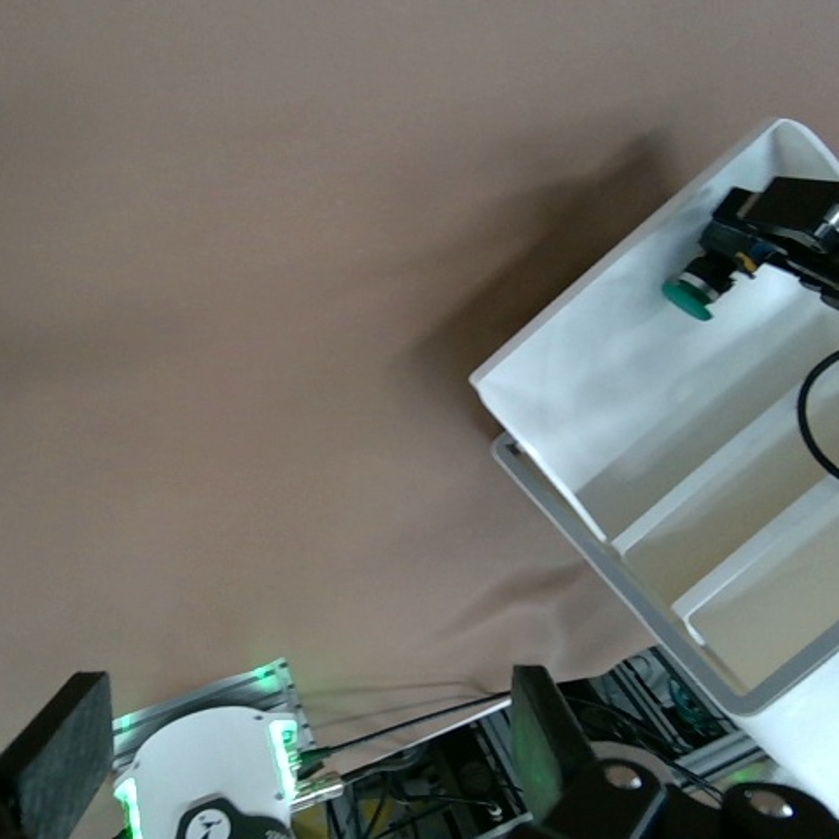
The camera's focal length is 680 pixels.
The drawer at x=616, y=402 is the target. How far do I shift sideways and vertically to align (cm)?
21.0 to the right / 4.9 up
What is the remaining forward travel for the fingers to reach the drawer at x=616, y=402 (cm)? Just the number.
36.7
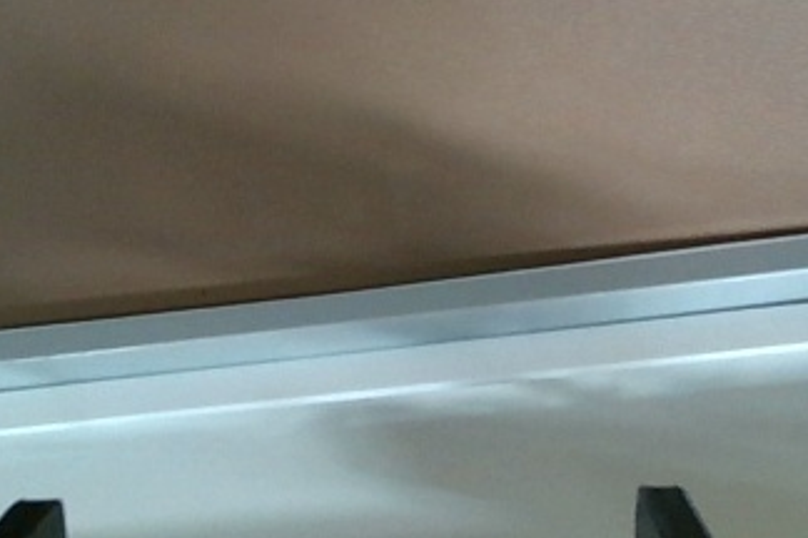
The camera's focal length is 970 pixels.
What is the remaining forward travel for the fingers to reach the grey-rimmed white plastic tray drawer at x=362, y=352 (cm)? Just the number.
4.2
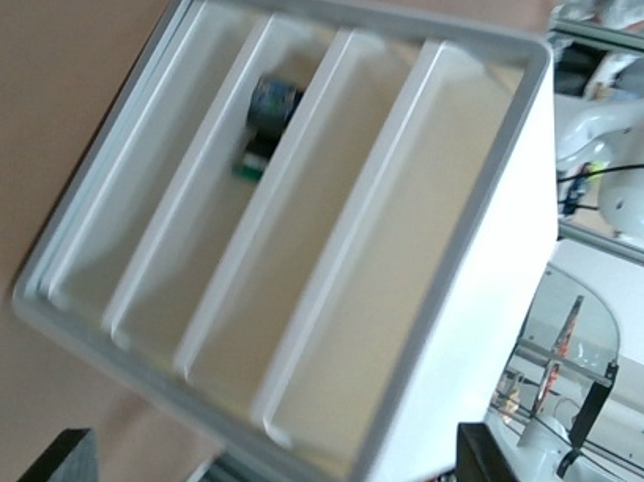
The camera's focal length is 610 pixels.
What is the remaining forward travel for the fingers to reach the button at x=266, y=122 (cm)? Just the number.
30.0
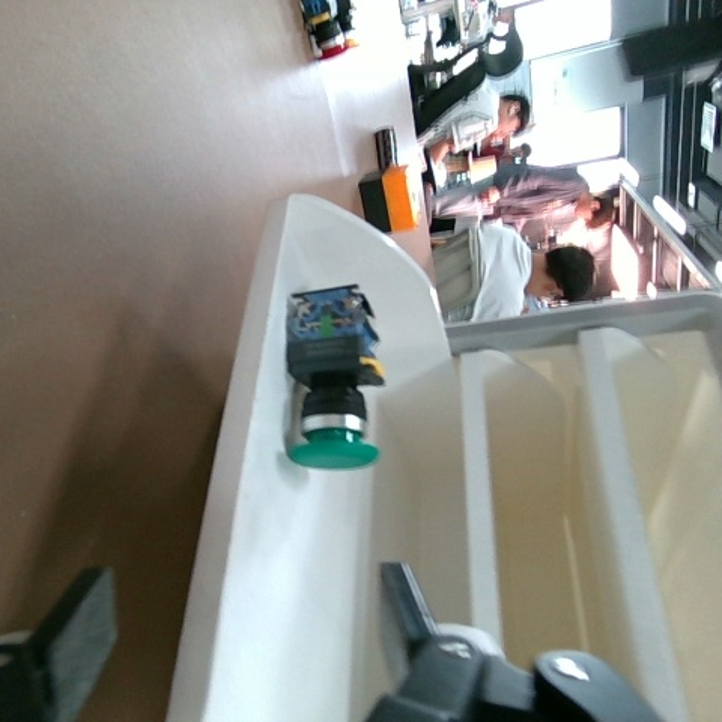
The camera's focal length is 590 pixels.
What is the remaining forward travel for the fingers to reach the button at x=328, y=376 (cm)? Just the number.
9.4
